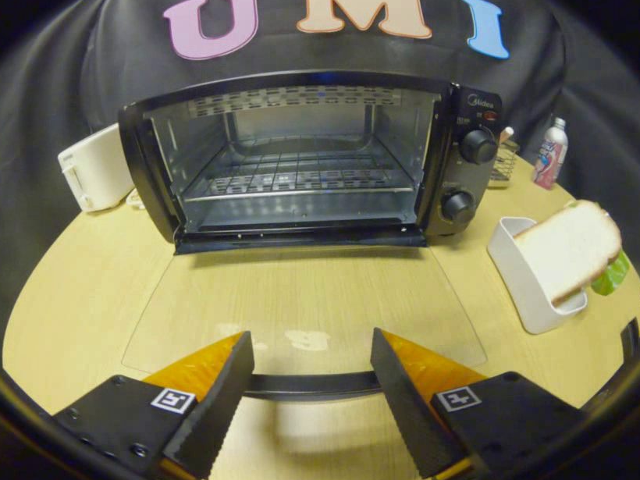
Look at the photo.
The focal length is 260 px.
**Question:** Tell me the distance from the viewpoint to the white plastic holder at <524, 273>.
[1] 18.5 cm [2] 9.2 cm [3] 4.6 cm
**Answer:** [1] 18.5 cm

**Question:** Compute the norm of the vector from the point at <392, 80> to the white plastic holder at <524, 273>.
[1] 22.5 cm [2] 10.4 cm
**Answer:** [1] 22.5 cm

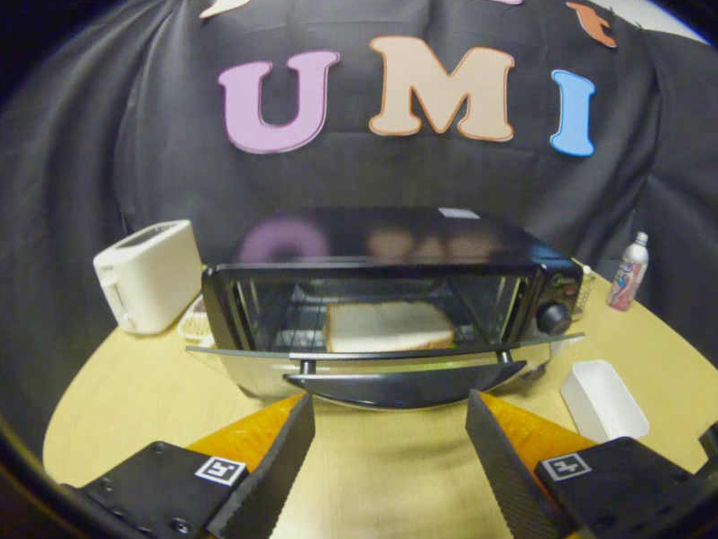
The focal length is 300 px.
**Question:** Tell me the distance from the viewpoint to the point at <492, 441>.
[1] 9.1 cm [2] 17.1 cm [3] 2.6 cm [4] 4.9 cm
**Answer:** [1] 9.1 cm

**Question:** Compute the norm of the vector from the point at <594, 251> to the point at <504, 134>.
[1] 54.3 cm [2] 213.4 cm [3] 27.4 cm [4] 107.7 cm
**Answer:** [1] 54.3 cm

